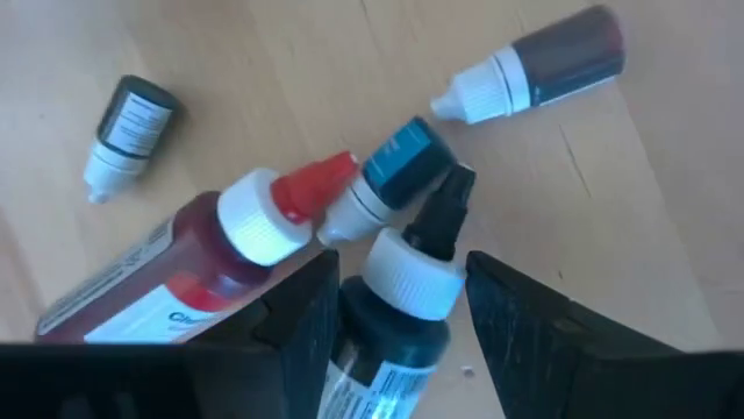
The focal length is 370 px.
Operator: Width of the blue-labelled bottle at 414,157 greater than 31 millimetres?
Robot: no
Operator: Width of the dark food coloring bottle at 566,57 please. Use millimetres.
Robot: roughly 18 millimetres
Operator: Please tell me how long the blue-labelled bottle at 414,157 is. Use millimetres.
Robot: roughly 46 millimetres
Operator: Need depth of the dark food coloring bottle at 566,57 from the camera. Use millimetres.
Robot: roughly 92 millimetres
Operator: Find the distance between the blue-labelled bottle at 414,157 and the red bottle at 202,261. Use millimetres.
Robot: roughly 62 millimetres
